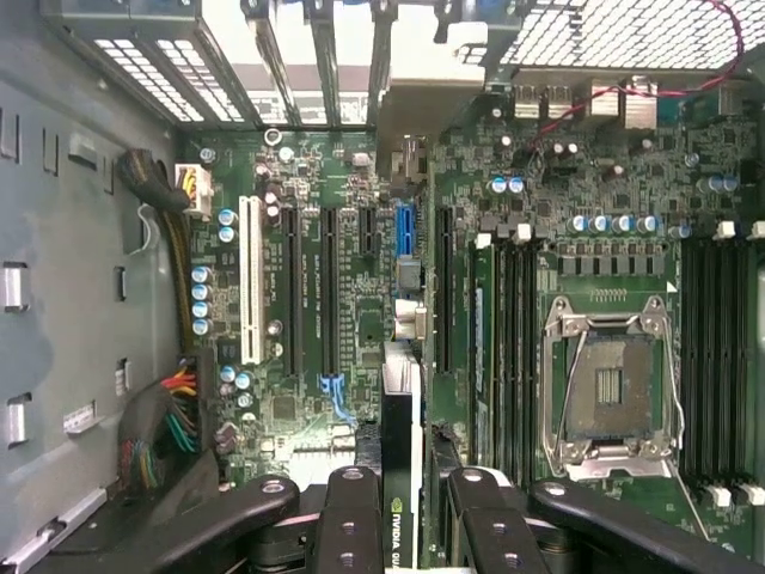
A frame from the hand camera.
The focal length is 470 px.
Which of the two, the gpu at column 401, row 477 or the short blue connector at column 404, row 233, is further from the camera? the short blue connector
Could a parallel gripper set to 13 cm close around the square silver CPU socket at column 610, row 389? yes
Along the viewing direction, how far away is the green motherboard at column 357, row 322 (centimetres)? 25.7 cm
